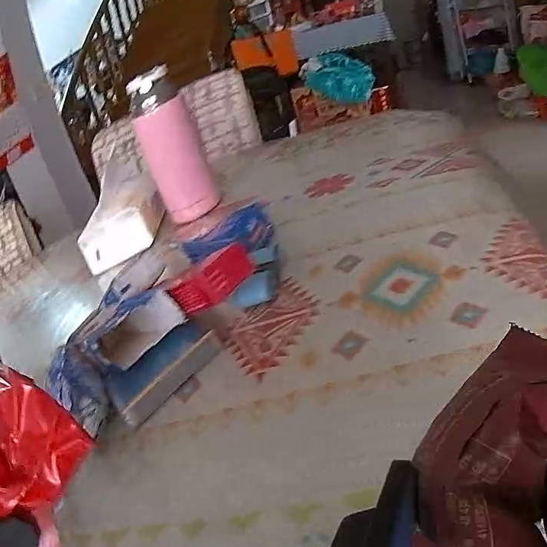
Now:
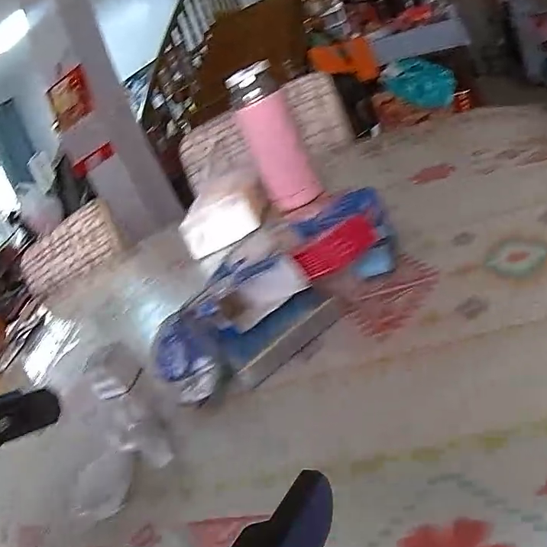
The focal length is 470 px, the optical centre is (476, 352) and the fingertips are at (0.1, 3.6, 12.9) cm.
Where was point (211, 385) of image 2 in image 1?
[95, 426]
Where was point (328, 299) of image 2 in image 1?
[207, 333]
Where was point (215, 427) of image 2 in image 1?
[100, 471]
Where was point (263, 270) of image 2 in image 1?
[141, 304]
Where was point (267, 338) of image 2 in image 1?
[148, 376]
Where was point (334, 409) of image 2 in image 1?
[210, 456]
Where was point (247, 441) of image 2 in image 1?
[131, 489]
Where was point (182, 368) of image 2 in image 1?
[69, 407]
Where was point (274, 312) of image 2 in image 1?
[153, 348]
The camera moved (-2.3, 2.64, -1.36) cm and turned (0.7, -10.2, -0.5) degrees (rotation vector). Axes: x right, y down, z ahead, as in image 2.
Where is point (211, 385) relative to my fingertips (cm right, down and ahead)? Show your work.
Match in image 1: (95, 426)
Lens distortion: too large to triangulate
Depth by eye ≈ 28.0 cm
Right of the camera ≈ -17.9 cm
Down from the camera ≈ 2.2 cm
Offset = (right, down, depth) − fingertips = (-17.9, 2.2, 28.0) − (0.1, 3.6, 12.9) = (-18.0, -1.4, 15.1) cm
Would closing now pinch that exact spot? no
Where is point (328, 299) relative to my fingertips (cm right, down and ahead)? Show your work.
Match in image 1: (207, 333)
Lens distortion: large, but it mostly cancels out here
With the camera's turn undone = (207, 333) rotated by (-0.7, 10.2, 0.5) degrees = (309, 338)
Shift in y = 338 − 299 = 39 px
Pixels from centre = 338 − 352 = -14 px
Depth = (focal length × move down − pixels from centre × move ahead) / shift = (470 × 2.64 − (-14) × (-1.36)) / 39 = (1240.8 − 19.04) / 39 = 1221.76 / 39 = 31.3 cm
Right of the camera ≈ -10.2 cm
Down from the camera ≈ -3.6 cm
Offset = (right, down, depth) − fingertips = (-10.2, -3.6, 31.3) − (0.1, 3.6, 12.9) = (-10.3, -7.2, 18.4) cm
Would closing now pinch that exact spot? no
